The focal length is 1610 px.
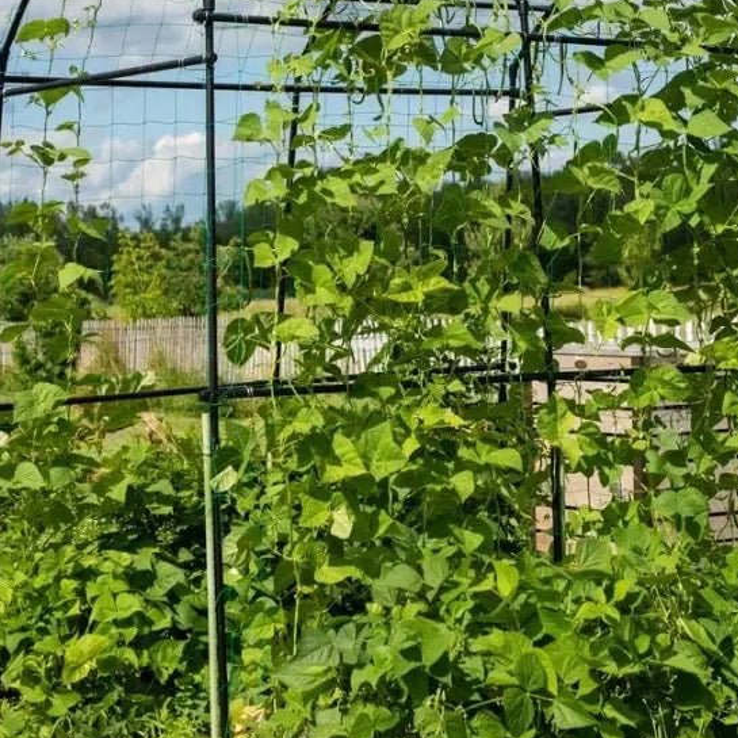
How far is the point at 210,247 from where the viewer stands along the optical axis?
151 inches

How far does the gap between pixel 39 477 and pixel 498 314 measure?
1.44 m

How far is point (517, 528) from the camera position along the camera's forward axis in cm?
427

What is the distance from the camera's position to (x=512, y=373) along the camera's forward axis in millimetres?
4369

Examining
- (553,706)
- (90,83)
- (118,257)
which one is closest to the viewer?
(553,706)

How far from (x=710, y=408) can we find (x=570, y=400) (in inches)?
20.0

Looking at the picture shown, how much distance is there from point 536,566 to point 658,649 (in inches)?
13.8

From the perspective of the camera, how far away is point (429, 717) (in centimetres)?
365

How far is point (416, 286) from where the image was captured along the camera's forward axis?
384cm

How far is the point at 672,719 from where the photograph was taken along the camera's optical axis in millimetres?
3931

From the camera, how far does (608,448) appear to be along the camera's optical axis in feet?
13.5

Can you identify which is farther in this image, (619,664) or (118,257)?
(118,257)

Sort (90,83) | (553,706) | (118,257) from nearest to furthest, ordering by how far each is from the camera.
1. (553,706)
2. (90,83)
3. (118,257)

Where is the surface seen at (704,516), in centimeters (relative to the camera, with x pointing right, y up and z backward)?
(86, -38, -414)

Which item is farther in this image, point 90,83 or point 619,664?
point 90,83

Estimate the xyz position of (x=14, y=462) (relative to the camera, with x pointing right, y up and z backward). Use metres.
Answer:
(-1.02, -0.27, -4.64)

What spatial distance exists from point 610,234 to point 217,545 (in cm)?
127

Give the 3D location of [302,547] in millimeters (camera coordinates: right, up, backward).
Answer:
(-160, -431, -3907)

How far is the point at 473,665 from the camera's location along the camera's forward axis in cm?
373

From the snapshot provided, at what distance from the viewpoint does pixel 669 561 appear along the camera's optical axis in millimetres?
4004

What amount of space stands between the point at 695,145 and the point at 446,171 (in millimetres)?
822

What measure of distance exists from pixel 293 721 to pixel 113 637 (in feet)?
2.95

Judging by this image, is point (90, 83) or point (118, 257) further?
point (118, 257)
